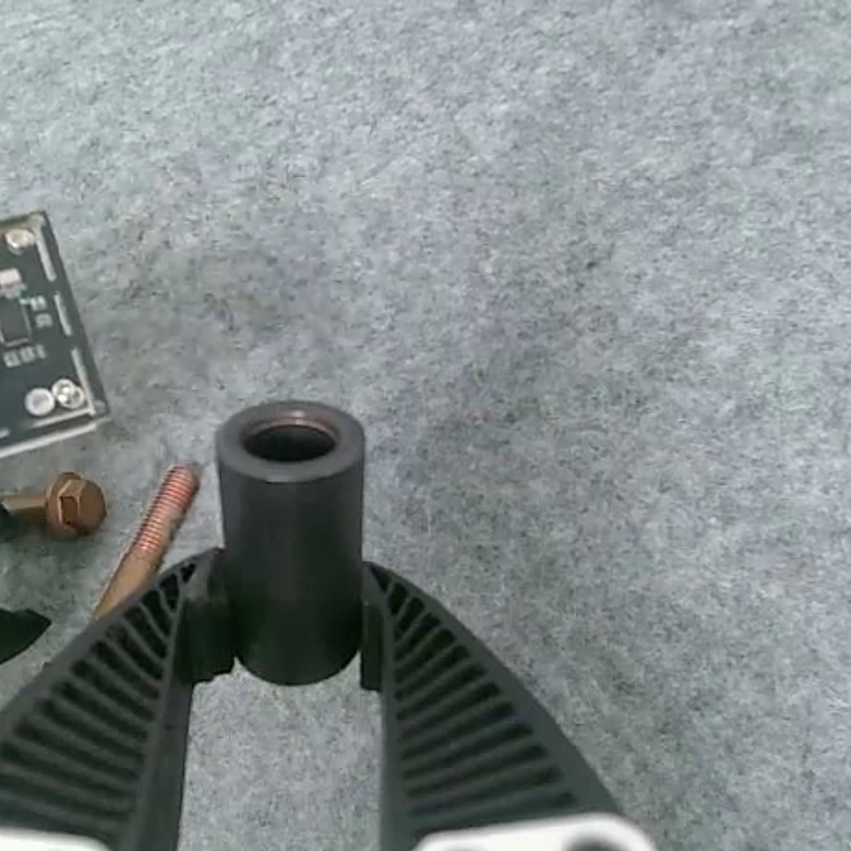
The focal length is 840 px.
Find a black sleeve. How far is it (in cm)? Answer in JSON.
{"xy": [290, 527], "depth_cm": 11.0}
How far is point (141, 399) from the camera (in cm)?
26.9
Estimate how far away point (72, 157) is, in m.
0.316
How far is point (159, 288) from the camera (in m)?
0.284
